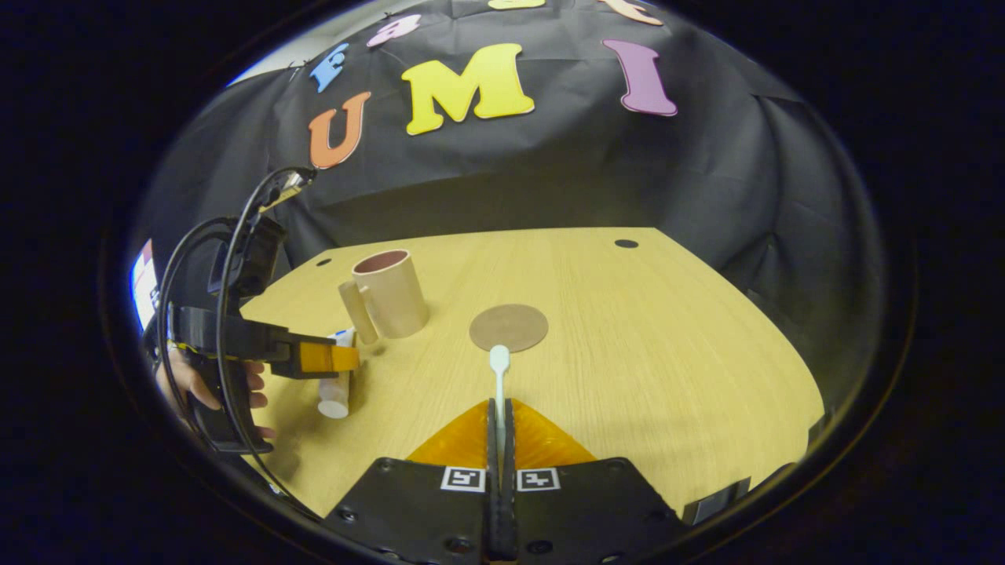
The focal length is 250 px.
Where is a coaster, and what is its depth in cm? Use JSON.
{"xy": [509, 327], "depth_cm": 28.8}
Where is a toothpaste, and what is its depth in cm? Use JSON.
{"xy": [336, 388], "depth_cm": 17.5}
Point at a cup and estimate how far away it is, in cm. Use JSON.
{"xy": [389, 294], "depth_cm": 26.0}
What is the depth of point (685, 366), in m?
0.190
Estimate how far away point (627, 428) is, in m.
0.148
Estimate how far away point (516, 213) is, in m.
0.670
